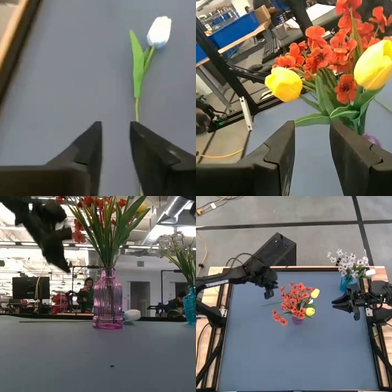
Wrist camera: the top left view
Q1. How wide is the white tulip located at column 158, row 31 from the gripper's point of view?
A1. About 0.038 metres.

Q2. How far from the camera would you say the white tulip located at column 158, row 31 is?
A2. About 0.304 metres.

